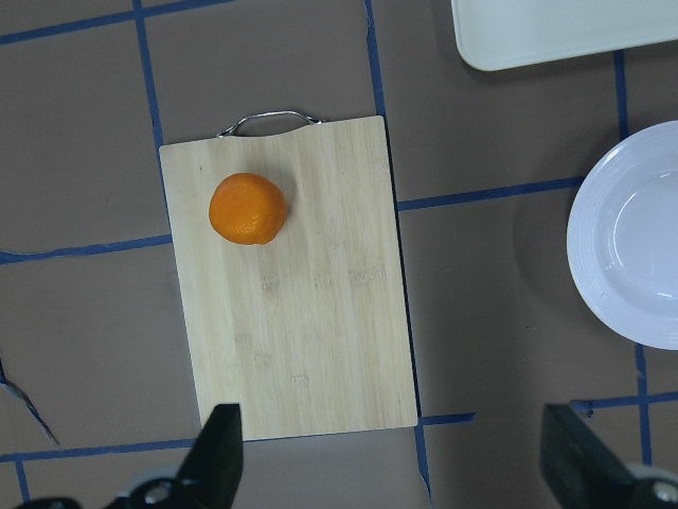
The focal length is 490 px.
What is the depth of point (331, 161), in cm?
51.5
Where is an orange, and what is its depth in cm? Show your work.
Pixel: (248, 209)
Edge pixels: (214, 193), (282, 226)
Size in pixels = sqrt((282 - 214)^2 + (226 - 193)^2) = 76 px
Real size: about 7.1 cm
Distance from the camera = focal length * real size / size in pixels = 490 * 7.1 / 76 = 45.8 cm
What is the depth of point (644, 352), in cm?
52.1
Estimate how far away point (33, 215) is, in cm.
55.8
